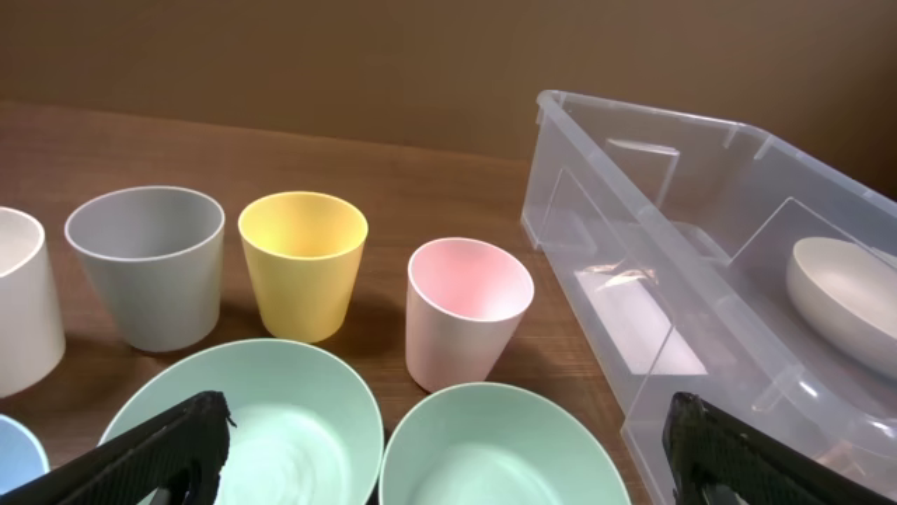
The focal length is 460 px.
Input: Fingertips: closer than 10 cm to the bowl seen at column 491, row 446? Yes or no?
Output: no
Input: Checking: how far is the grey cup from my camera right now?
Output: around 28.7 cm
Input: The gripper needs to line up with the grey cup; what side-to-side move does that take?
Output: left 19.4 cm
